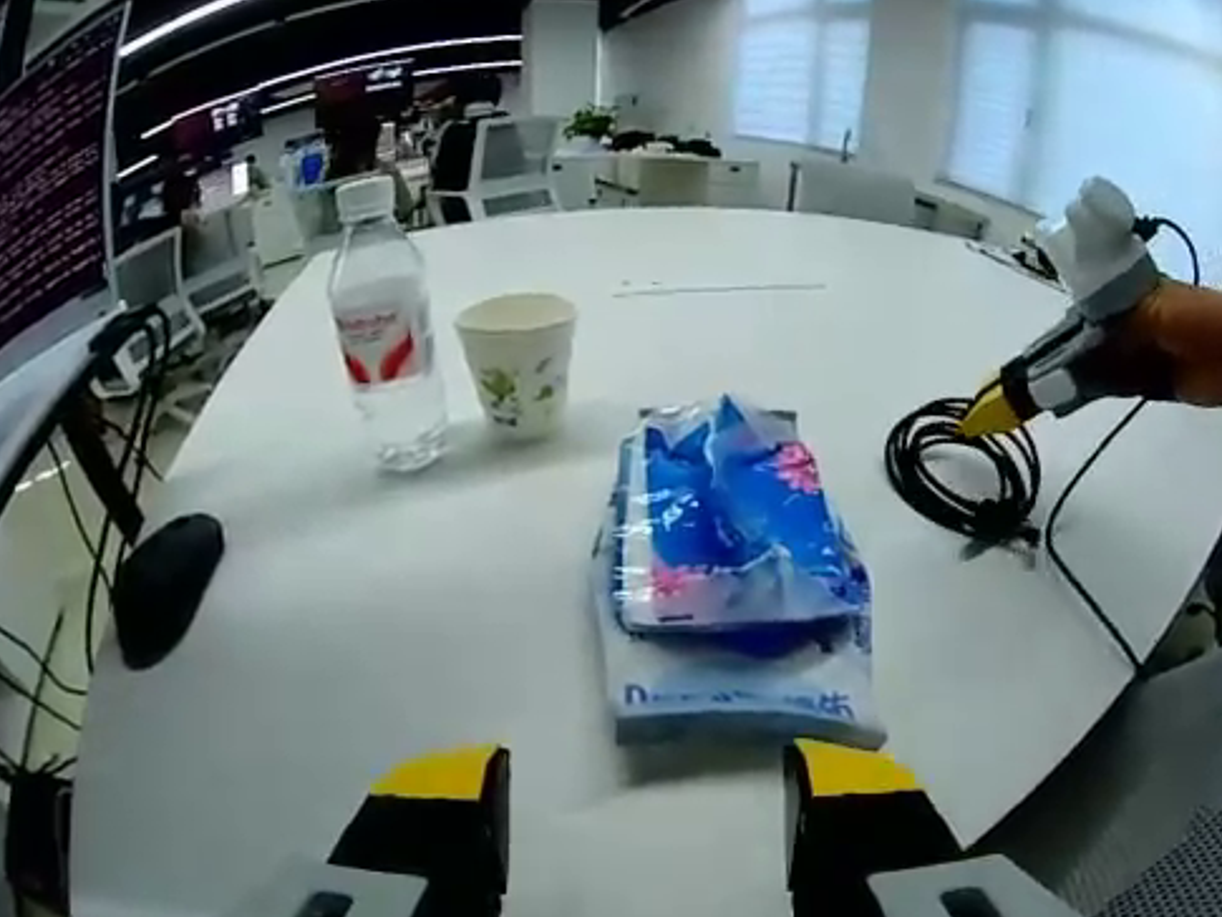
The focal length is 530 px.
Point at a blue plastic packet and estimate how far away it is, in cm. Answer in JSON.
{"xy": [726, 568], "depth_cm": 22.1}
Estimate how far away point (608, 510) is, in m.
0.26
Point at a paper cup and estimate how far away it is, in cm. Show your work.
Position in the image: (517, 364)
Opposite edges: (469, 366), (568, 366)
Span in the image = 568 - 469 = 99 px
True span ≈ 5.9 cm
Depth = focal length · true span / span in the image = 530 · 5.9 / 99 = 31.6 cm
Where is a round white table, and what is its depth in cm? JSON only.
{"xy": [331, 648], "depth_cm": 20.8}
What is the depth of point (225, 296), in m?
1.99
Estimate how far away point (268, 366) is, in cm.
43.3
